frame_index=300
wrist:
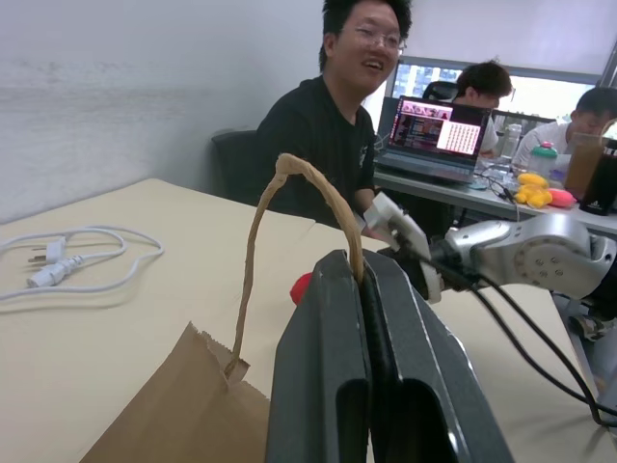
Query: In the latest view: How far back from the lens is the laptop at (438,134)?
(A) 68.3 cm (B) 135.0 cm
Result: (B)
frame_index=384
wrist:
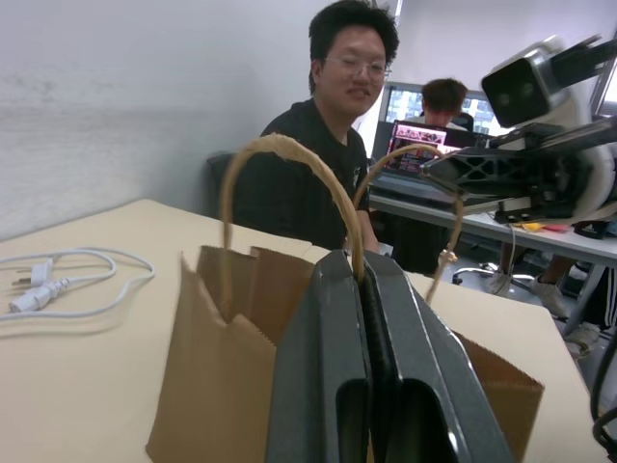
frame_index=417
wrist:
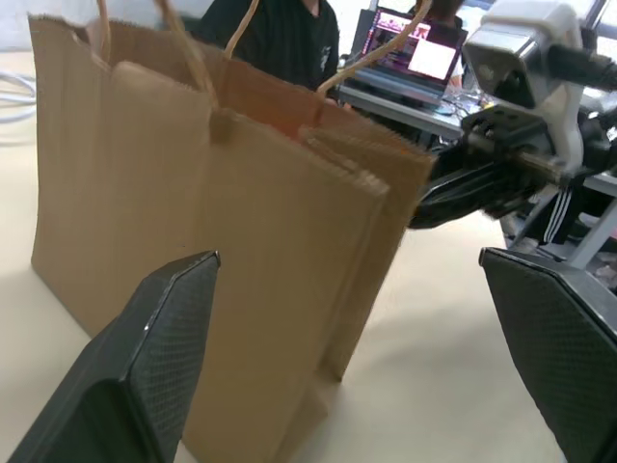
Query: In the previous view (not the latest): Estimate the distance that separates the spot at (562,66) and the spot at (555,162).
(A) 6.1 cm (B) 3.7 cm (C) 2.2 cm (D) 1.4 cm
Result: (A)
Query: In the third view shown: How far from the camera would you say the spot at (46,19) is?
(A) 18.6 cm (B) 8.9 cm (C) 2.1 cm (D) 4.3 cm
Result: (A)
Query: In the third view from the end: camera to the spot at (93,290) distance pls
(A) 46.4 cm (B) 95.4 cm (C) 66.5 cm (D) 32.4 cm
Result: (A)
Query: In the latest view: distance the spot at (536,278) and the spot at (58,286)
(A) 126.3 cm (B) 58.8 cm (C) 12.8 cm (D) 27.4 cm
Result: (D)
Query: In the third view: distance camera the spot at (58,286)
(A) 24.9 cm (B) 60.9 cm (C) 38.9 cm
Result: (A)
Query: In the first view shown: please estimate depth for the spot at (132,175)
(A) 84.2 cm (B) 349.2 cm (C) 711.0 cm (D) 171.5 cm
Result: (A)
